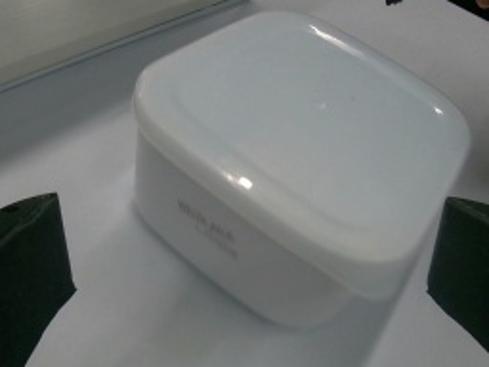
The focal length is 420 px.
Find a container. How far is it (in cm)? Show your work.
Location: (304, 146)
Edges: (142, 73), (419, 246)
Apparent span = sqrt((419 - 142)**2 + (246 - 73)**2) = 327 px
Actual span ~ 10.8 cm
Distance from the camera = focal length * actual span / apparent span = 420 * 10.8 / 327 = 13.9 cm
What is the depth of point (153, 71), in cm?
14.6
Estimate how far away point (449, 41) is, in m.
0.398
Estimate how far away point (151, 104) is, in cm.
13.7
